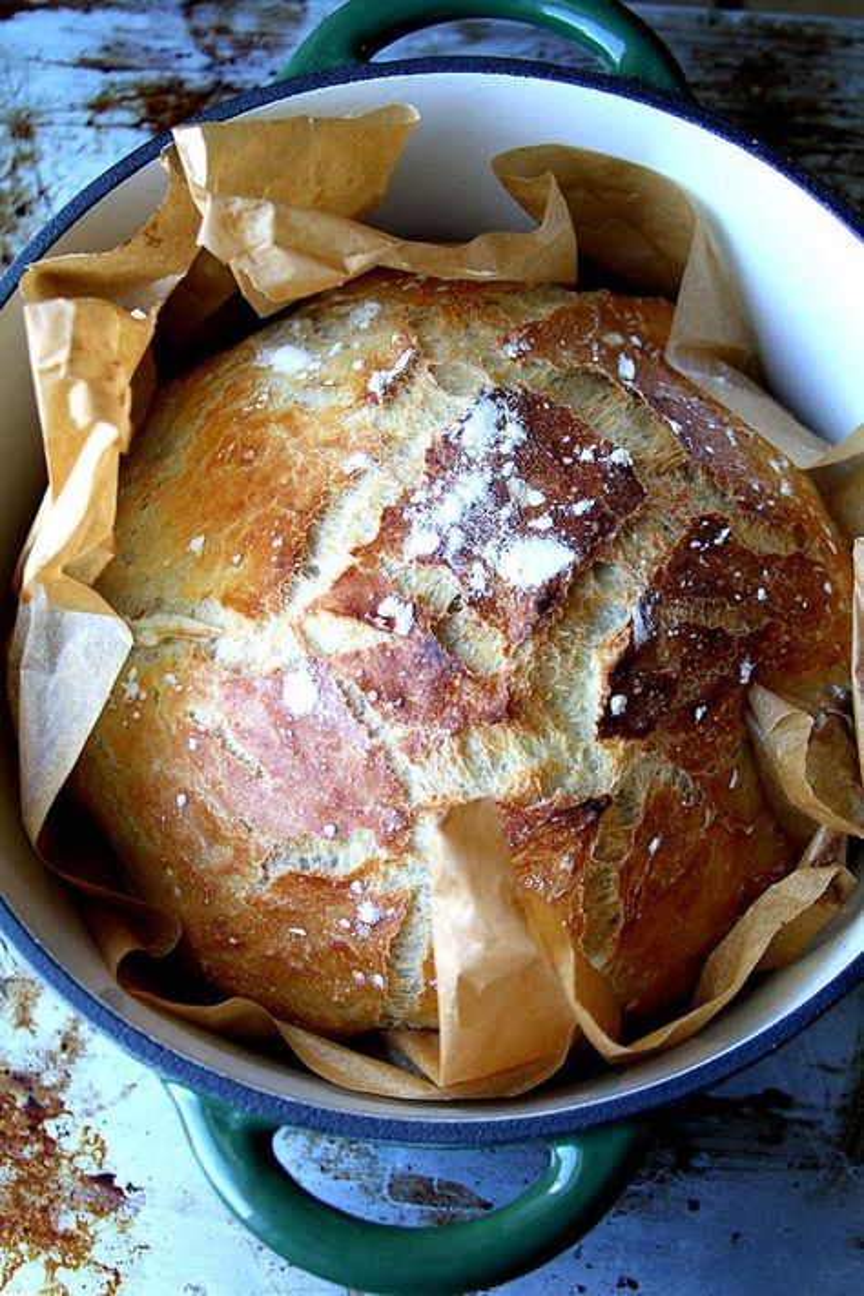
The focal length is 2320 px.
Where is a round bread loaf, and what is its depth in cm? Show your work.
Position in the image: (451, 640)
Edge pixels: (117, 848), (762, 443)
Size in pixels = sqrt((762 - 117)**2 + (848 - 443)**2) = 762 px
Actual size ~ 21.0 cm
Distance = focal length * actual size / size in pixels = 2320 * 21.0 / 762 = 63.9 cm
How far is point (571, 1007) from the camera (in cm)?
60.9
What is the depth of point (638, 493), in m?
0.643
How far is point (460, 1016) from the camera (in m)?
0.602
